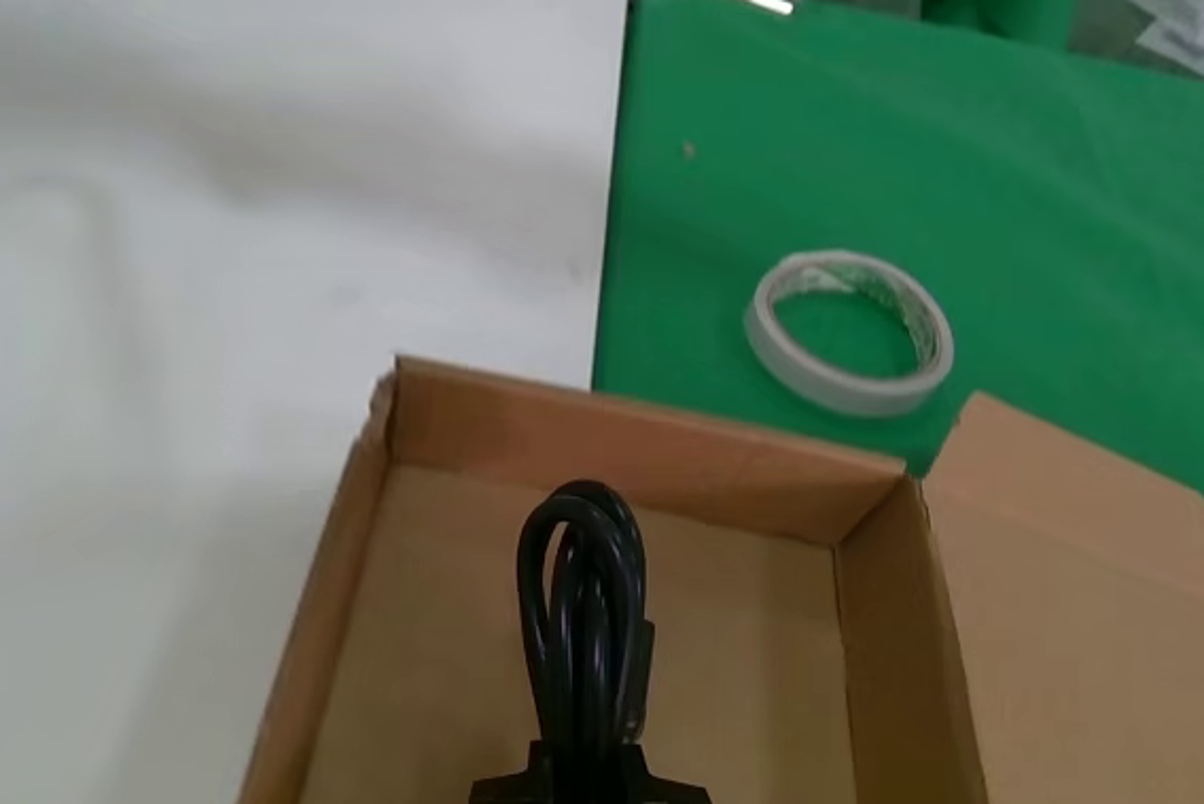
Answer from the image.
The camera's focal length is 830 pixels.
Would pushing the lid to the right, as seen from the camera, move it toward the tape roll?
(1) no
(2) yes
1
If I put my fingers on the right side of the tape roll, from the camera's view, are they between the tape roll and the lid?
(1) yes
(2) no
1
